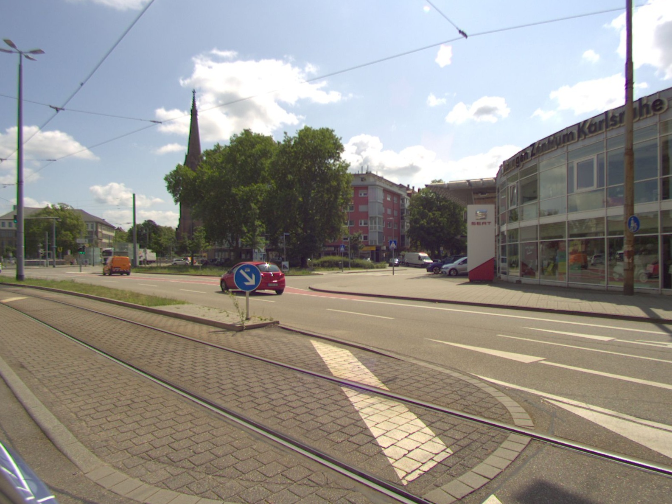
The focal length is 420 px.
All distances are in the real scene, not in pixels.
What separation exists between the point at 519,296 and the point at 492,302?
1.76 metres

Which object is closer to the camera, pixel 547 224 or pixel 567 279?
pixel 567 279

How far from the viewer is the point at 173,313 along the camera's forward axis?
35.2 ft

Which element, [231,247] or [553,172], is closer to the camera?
[553,172]

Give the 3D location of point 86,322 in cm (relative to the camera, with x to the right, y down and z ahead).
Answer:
(-555, 153, 957)

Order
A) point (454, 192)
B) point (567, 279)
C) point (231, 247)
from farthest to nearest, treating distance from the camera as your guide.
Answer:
point (231, 247) → point (454, 192) → point (567, 279)

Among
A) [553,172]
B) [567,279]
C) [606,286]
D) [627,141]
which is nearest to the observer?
[627,141]

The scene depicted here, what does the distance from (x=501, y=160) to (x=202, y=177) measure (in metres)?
47.1

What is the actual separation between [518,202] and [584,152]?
4548 millimetres

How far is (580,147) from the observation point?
19251mm

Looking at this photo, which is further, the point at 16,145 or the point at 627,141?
the point at 16,145

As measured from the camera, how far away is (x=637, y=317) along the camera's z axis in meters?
10.4

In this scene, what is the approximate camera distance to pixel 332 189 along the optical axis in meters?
55.8

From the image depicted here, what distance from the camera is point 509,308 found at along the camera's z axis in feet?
41.8

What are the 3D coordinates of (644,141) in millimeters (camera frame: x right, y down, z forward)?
(12469, -4320, 16770)

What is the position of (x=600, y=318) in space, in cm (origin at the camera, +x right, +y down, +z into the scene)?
(650, 159, 1022)

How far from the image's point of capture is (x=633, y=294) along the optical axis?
14.0m

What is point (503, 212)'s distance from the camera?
2774 centimetres

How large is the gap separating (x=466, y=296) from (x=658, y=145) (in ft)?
35.7

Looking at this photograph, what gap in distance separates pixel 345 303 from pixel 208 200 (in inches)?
2045

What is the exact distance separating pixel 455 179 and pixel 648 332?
27.9 meters

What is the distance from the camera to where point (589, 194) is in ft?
58.9

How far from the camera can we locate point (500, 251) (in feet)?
91.1
